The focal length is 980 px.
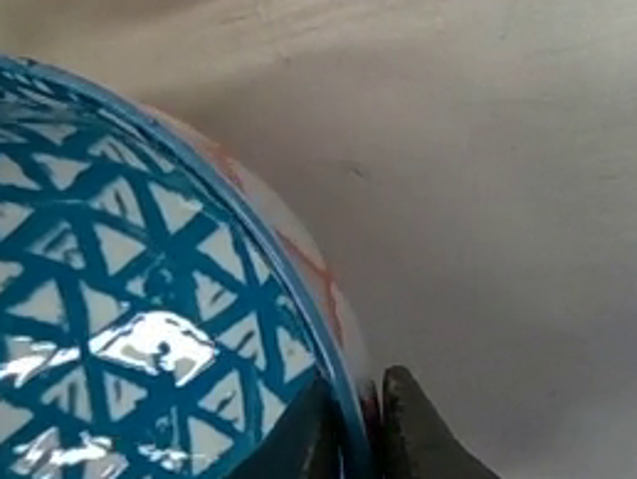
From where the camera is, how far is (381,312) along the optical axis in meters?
0.185

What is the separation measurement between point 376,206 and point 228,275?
30mm

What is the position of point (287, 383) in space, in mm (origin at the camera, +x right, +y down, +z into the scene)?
(-5, 25, 170)

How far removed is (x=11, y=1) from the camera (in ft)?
0.675

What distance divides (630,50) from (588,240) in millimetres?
32

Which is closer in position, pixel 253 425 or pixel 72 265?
pixel 253 425

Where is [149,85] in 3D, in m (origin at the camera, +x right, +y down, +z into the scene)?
(-0.033, -0.031, 0.196)

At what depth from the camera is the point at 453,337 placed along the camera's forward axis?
17.9 centimetres

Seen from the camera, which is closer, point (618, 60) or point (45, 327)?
point (618, 60)

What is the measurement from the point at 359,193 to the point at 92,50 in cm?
6.4

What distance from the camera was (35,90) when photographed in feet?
0.478

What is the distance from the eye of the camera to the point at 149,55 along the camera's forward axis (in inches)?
7.64

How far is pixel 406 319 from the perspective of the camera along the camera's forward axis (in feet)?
0.599

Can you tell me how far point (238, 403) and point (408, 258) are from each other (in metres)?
0.041

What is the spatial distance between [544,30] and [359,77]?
34 millimetres

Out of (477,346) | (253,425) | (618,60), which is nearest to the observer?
(253,425)

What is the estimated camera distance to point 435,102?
17.0cm

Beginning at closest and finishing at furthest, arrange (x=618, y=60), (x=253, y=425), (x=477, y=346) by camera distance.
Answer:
1. (x=253, y=425)
2. (x=618, y=60)
3. (x=477, y=346)

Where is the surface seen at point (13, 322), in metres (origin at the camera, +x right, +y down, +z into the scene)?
(-0.056, 0.015, 0.183)

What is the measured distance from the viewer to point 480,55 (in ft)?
0.541

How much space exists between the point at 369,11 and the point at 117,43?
0.055 meters

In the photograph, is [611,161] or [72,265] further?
[72,265]

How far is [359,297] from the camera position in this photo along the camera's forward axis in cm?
18.6
